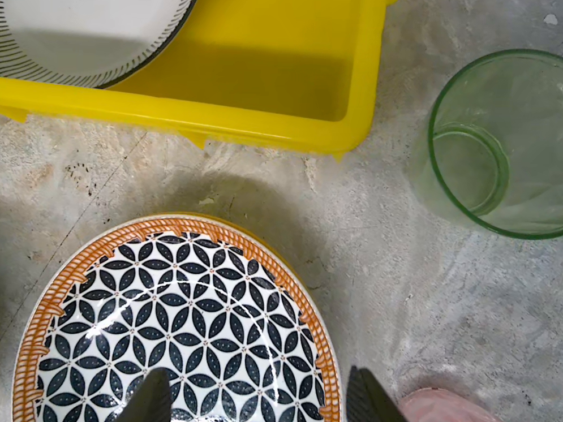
(1) To tow the green cup at (x=519, y=157) further from the centre of the photo, which side of it should the rope be tied to, right or left?
Solution: right
(2) To drag the green cup at (x=519, y=157) away from the centre of the photo, which way should it be pulled, left or right?
Solution: right
